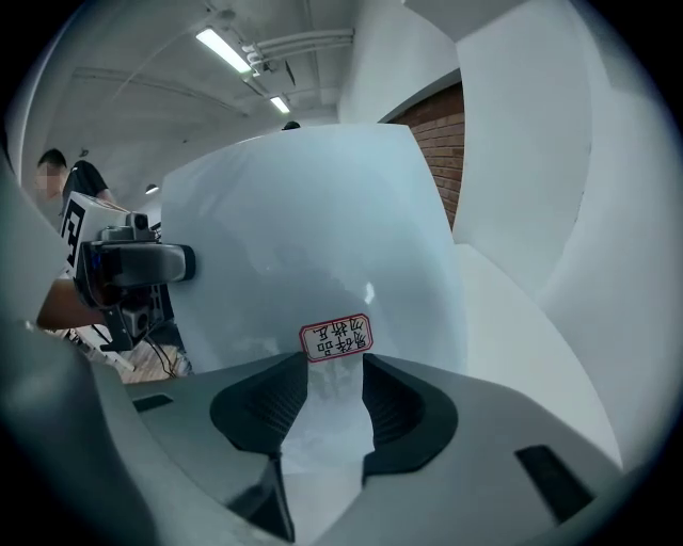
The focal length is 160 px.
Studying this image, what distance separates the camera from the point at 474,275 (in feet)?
1.161

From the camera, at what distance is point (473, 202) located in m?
0.428

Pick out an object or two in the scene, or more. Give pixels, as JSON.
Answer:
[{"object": "small red-bordered sticker", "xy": [335, 337]}]

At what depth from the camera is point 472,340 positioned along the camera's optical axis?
22.5cm

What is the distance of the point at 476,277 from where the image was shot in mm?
347

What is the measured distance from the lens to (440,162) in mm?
760

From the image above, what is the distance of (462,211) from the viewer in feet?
1.618

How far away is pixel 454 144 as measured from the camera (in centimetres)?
59.9

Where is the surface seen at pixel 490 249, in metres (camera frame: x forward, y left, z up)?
(0.392, -0.462, 0.076)

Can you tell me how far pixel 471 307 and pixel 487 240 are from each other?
283 millimetres

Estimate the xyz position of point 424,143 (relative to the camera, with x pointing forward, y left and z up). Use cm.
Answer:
(84.5, -56.1, 88.2)

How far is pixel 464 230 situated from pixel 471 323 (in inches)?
16.26

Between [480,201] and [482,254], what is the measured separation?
0.565ft

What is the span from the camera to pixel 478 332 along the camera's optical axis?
234 mm
